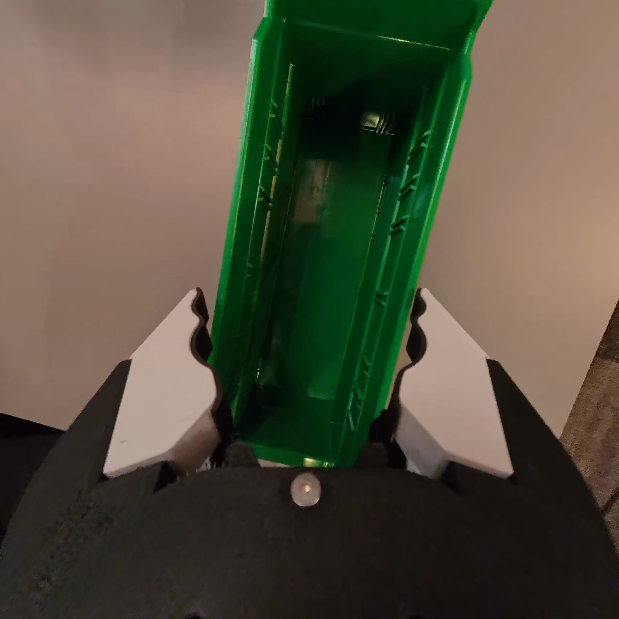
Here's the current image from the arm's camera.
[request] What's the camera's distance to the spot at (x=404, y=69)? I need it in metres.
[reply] ~0.160 metres.
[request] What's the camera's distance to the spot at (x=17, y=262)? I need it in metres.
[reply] ~0.278 metres.
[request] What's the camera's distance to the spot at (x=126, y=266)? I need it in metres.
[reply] ~0.274 metres.
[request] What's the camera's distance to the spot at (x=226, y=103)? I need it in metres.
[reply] ~0.250 metres.
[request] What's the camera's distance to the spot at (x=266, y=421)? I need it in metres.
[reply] ~0.220 metres.
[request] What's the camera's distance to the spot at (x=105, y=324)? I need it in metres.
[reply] ~0.282 metres.
